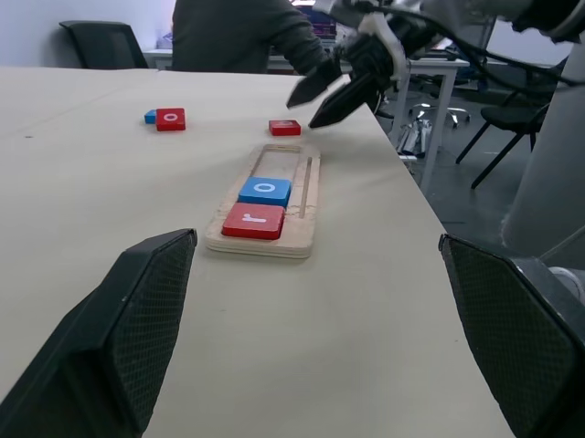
Prompt: Is the distance from the camera to the surface at (x=367, y=20) smaller than the distance from the camera to the surface at (x=275, y=129)? Answer yes or no.
Response: yes

Prompt: Tell me the distance from the viewpoint to the surface at (x=345, y=193).
Response: 25.7 cm

Prompt: Which sits in front relative to the camera, the surface at (x=334, y=197) or the surface at (x=387, y=151)?
Response: the surface at (x=334, y=197)

